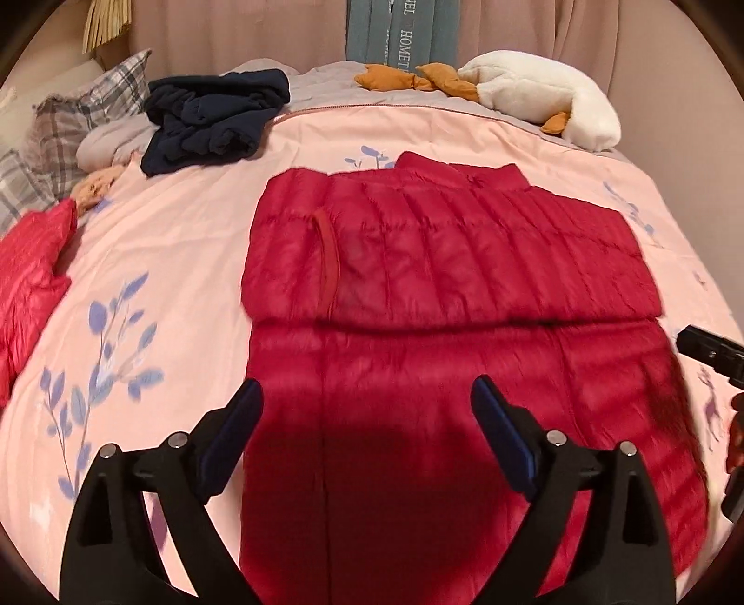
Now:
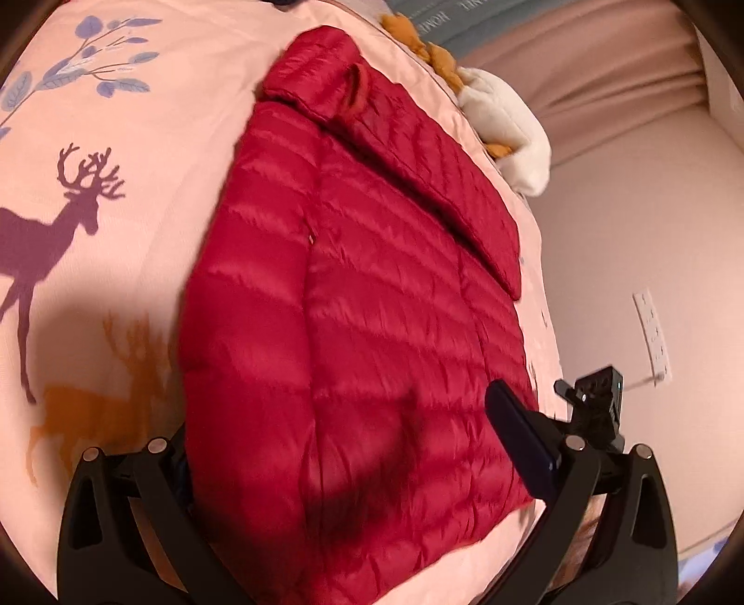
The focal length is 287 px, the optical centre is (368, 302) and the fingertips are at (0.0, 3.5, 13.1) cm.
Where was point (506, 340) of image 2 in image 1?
[647, 408]
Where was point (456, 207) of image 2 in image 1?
[522, 308]
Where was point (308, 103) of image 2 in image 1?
[283, 316]
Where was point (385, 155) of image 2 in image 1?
[391, 323]
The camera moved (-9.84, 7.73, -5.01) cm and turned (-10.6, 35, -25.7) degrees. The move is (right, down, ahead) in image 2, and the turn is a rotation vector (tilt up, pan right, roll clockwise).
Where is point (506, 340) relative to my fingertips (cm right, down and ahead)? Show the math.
In image 1: (647, 408)
Lens distortion: too large to triangulate
Depth by eye ≈ 30.2 cm
Right of the camera ≈ 15.9 cm
Down from the camera ≈ 4.4 cm
Offset = (right, down, depth) − fingertips = (15.9, 4.4, 30.2) − (0.0, 3.5, 13.1) = (15.9, 0.9, 17.1) cm
Between the fingers? no
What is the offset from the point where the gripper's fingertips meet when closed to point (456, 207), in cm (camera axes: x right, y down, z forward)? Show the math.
In image 1: (522, 308)
Lens distortion: noticeable, but triangulation still works here
With the camera's turn undone = (522, 308) rotated by (10.6, -35, 25.7) degrees = (335, 279)
Shift in x = 335 − 456 = -121 px
Pixels from centre = 335 − 368 = -33 px
Depth = (focal length × move right − pixels from centre × move ahead) ÷ shift = (287 × (-9.84) − (-33) × (-5.01)) ÷ (-121) = (-2824.08 − 165.33) ÷ (-121) = -2989.41 ÷ (-121) = 24.7 cm
Right of the camera ≈ 8.1 cm
Down from the camera ≈ -8.8 cm
Offset = (right, down, depth) − fingertips = (8.1, -8.8, 24.7) − (0.0, 3.5, 13.1) = (8.1, -12.3, 11.6) cm
Between the fingers? no
